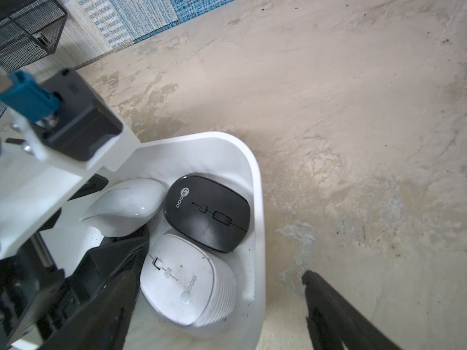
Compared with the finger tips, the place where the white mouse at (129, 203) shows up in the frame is higher.
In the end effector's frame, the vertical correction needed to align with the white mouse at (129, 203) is 4.1cm down.
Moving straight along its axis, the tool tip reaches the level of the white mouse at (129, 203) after 12.4cm.
